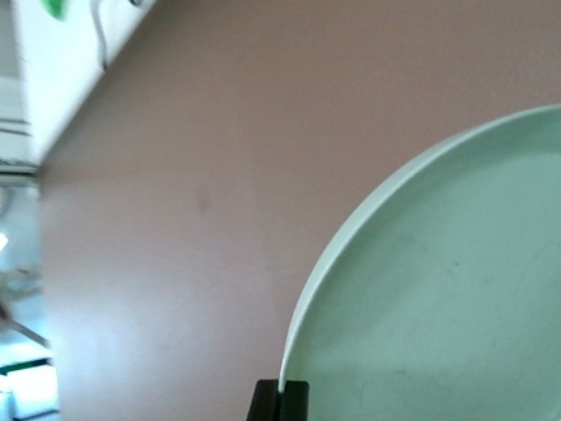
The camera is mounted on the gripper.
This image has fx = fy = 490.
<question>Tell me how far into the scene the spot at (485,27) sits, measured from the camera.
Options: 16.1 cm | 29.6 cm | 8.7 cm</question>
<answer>29.6 cm</answer>
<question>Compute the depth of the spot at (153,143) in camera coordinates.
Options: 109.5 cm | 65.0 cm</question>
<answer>65.0 cm</answer>
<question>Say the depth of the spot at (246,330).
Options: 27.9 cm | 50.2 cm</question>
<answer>50.2 cm</answer>
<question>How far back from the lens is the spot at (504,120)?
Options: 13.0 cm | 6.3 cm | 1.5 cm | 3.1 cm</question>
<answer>13.0 cm</answer>
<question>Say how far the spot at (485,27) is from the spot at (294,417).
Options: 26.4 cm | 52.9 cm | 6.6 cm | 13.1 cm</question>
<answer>26.4 cm</answer>
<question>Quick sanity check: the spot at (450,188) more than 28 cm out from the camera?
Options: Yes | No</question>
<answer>No</answer>
